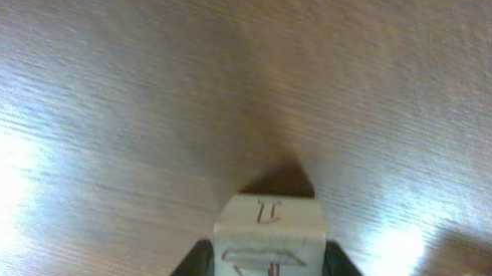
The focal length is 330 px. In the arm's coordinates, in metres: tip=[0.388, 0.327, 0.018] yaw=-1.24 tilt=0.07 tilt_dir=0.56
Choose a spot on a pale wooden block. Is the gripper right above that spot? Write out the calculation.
Pale wooden block: at (269, 222)
Going straight down, the gripper lands at: (265, 257)
Offset right in the picture ≈ 0.001 m
Offset up in the picture ≈ 0.013 m
Picture right, in the arm's axes = (cos(yaw), sin(yaw)) = (cos(-1.24), sin(-1.24)) = (0.325, -0.946)
Picture up, in the arm's axes = (-sin(yaw), cos(yaw)) = (0.946, 0.325)
Move = offset right · picture right + offset up · picture up = 0.001 · (0.325, -0.946) + 0.013 · (0.946, 0.325) = (0.013, 0.003) m
Goal = tip + move = (0.388, 0.327) + (0.013, 0.003) = (0.401, 0.330) m
Length of the move = √(0.013² + 0.003²) = 0.013 m
Lined up (within 0.02 m)? 0.013 < 0.02, so yes
